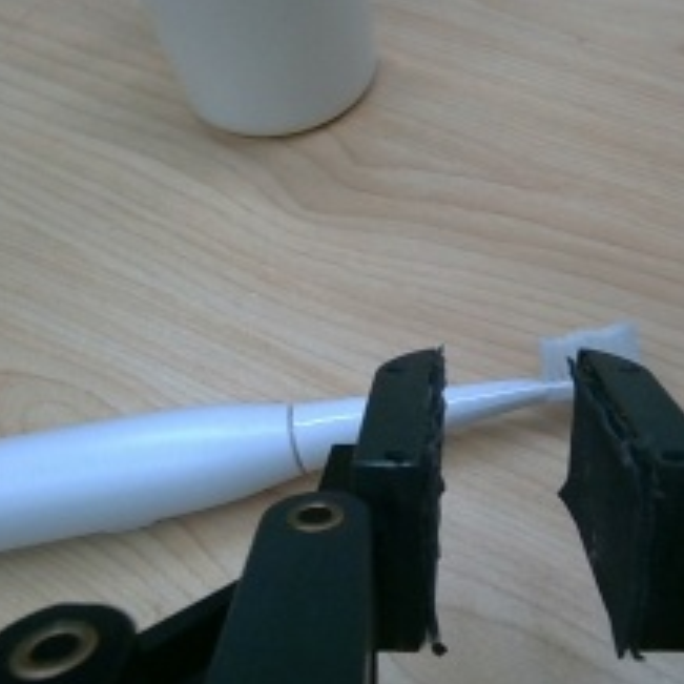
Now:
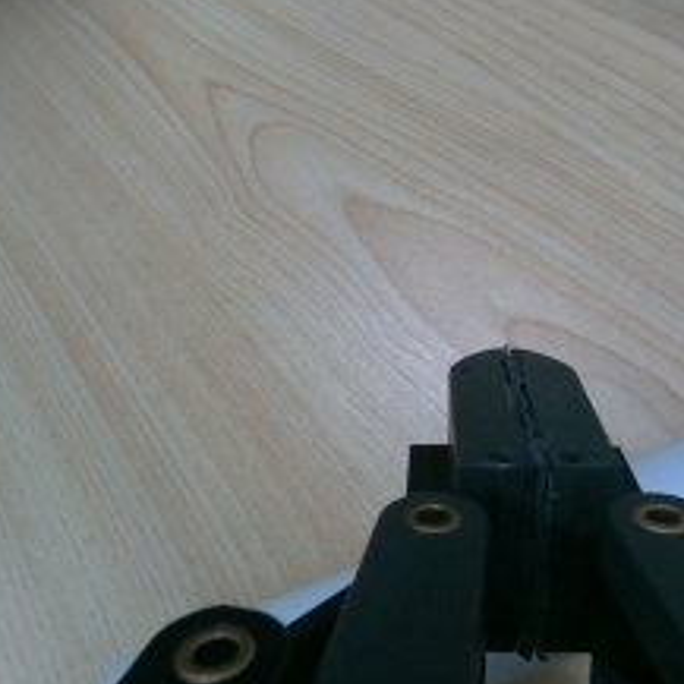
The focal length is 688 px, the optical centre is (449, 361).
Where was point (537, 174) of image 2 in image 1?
[17, 263]
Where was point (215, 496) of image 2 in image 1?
out of view
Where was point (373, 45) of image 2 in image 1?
out of view
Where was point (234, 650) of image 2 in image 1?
on the gripper
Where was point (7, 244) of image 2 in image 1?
out of view
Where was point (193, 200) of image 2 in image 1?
out of view
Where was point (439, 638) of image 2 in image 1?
on the gripper
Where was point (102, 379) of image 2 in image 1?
out of view
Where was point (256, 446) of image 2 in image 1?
out of view
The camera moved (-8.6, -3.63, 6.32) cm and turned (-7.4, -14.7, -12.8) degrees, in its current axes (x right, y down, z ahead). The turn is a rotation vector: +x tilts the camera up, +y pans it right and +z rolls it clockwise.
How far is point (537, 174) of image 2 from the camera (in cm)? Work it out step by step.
In image 1: (17, 263)
Lens distortion: small
Corrected for the turn = (17, 263) rotated by (7.4, 14.7, 12.8) degrees = (260, 118)
Disparity in x = 260 - 537 = -277 px
Pixels from centre = 260 - 449 = -189 px
Depth = (focal length * move right - pixels from centre * move ahead) / disparity = (688 * (-8.6) - (-189) * 6.32) / (-277) = (-5916.8 - (-1194.48)) / (-277) = -4722.32 / (-277) = 17.0 cm
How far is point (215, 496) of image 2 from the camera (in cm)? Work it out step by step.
In image 1: out of view, so can't triangulate
Depth by eye ~ 14.0 cm
